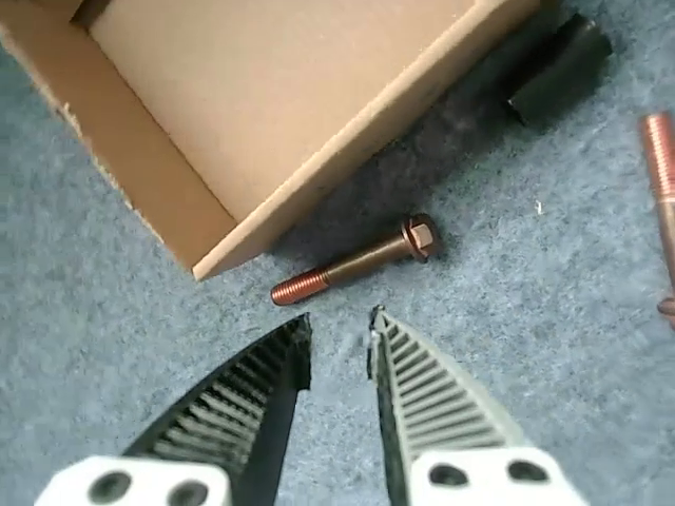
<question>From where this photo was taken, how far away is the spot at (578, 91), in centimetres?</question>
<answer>Depth: 16.6 centimetres.</answer>
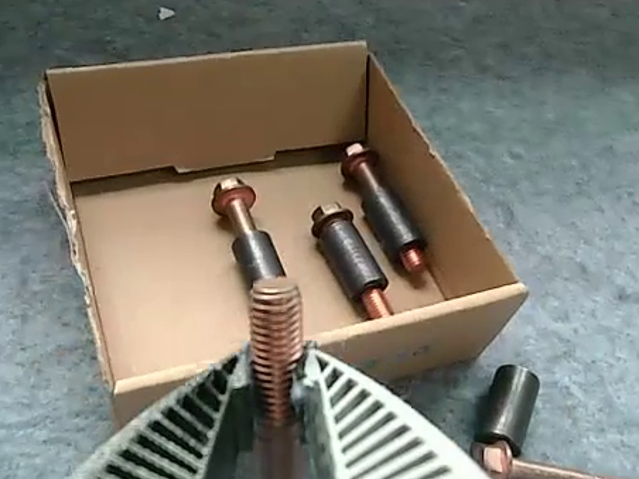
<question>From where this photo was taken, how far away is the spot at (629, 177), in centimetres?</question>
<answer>Depth: 37.0 centimetres.</answer>
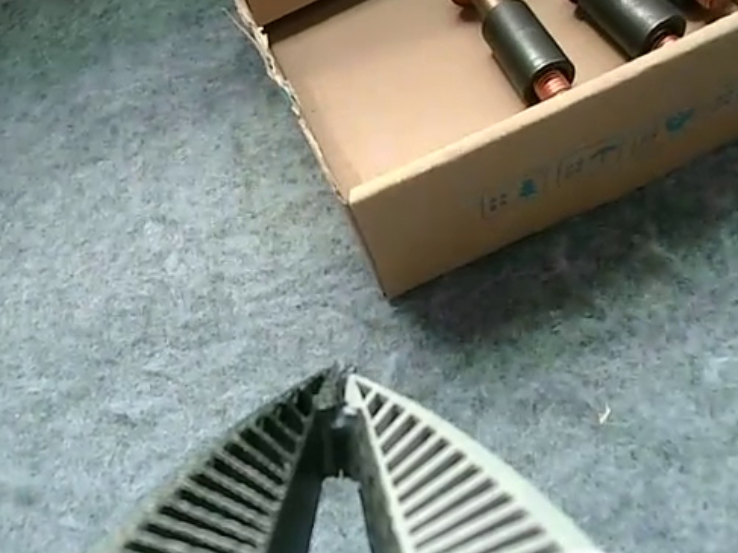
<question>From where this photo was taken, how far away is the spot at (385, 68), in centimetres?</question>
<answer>Depth: 25.1 centimetres.</answer>
